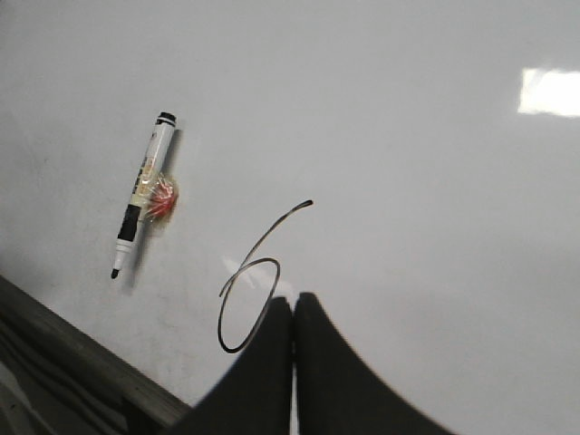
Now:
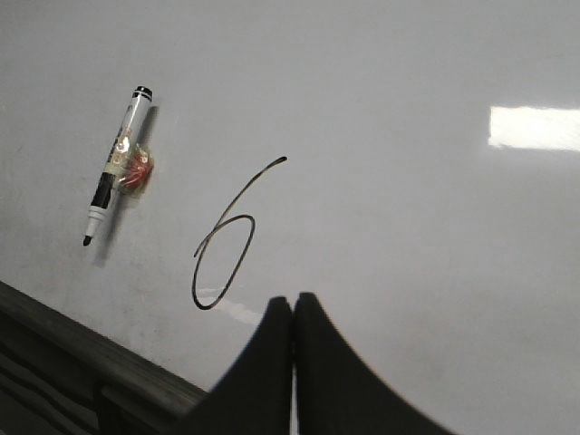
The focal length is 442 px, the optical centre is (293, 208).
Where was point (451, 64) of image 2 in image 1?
[488, 117]
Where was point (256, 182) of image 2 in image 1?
[281, 224]
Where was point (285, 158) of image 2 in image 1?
[311, 201]
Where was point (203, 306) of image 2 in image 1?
[229, 349]
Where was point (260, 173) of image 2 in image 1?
[286, 215]
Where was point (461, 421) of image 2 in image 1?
out of view
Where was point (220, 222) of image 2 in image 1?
[245, 263]
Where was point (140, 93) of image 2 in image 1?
[164, 120]
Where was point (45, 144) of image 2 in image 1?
[71, 160]
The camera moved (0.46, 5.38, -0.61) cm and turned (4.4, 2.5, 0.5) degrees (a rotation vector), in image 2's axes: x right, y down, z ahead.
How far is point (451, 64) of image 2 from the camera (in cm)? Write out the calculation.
Match in image 1: (488, 117)
Lens distortion: small
With the camera's turn undone = (488, 117) rotated by (-4.4, -2.5, -0.5) degrees = (462, 152)
Parallax in y = 152 − 64 = 88 px
Pixels from centre = 152 − 208 = -56 px
Depth = (focal length × move down − pixels from centre × move ahead) / parallax = (442 × 5.38 − (-56) × (-0.61)) / 88 = (2377.96 − 34.16) / 88 = 2343.8 / 88 = 26.6 cm
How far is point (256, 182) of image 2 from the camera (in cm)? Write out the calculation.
Match in image 1: (281, 224)
Lens distortion: small
With the camera's turn undone = (281, 224) rotated by (-4.4, -2.5, -0.5) degrees = (262, 258)
Parallax in y = 258 − 182 = 76 px
Pixels from centre = 258 − 208 = 50 px
Depth = (focal length × move down − pixels from centre × move ahead) / parallax = (442 × 5.38 − 50 × (-0.61)) / 76 = (2377.96 − (-30.5)) / 76 = 2408.46 / 76 = 31.7 cm
